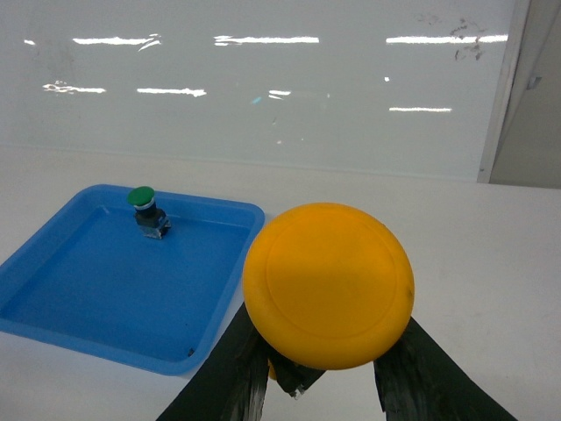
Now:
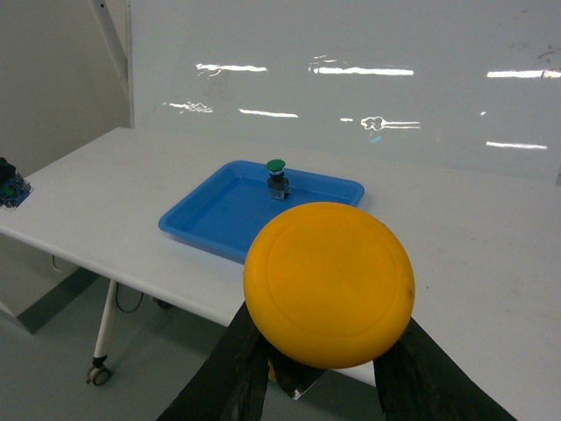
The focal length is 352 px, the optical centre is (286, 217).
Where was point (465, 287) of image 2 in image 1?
hidden
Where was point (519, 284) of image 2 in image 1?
[460, 329]
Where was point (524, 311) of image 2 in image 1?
[472, 371]
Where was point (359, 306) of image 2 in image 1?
moved
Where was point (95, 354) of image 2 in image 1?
out of view
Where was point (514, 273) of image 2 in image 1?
[452, 312]
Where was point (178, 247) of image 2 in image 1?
[3, 338]
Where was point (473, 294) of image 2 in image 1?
hidden
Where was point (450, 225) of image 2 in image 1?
hidden
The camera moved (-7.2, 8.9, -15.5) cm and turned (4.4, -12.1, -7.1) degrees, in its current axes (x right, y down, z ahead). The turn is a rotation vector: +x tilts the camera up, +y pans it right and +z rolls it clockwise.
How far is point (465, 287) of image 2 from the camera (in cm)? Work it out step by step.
In image 1: hidden, so can't triangulate
Depth: about 49.9 cm
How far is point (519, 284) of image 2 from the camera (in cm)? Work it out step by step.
In image 1: (460, 329)
Lens distortion: small
With the camera's turn undone = (460, 329) rotated by (-4.4, 12.1, 7.1) degrees = (552, 408)
Shift in y = 408 - 284 = 124 px
Pixels from centre = 408 - 217 = 191 px
Depth = (focal length * move down - pixels from centre * move ahead) / shift = (352 * 8.9 - 191 * (-15.5)) / 124 = (3132.8 - (-2960.5)) / 124 = 6093.3 / 124 = 49.1 cm
